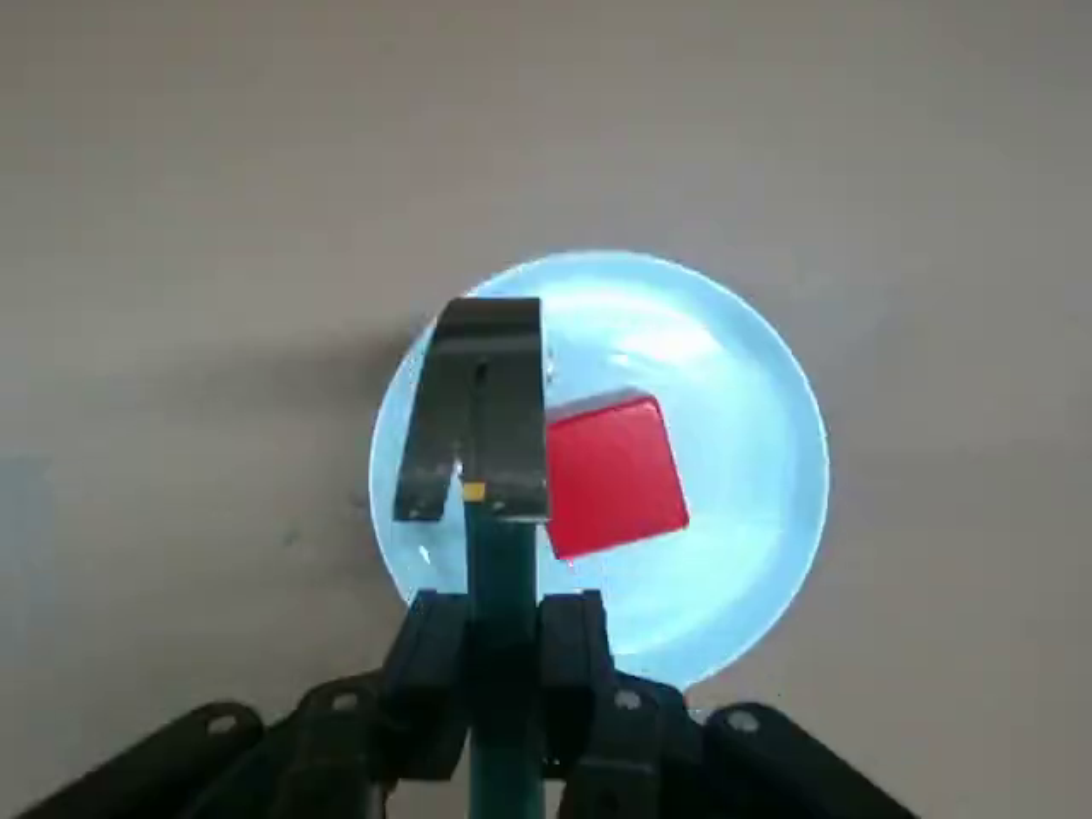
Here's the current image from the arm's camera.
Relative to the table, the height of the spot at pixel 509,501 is 7 inches.
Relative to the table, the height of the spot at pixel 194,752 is 8 inches.
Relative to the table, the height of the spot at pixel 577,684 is 7 inches.
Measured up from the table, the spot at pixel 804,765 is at 8 inches.
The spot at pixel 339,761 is 8 inches above the table.
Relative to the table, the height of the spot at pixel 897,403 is 0 inches.
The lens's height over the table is 11 inches.
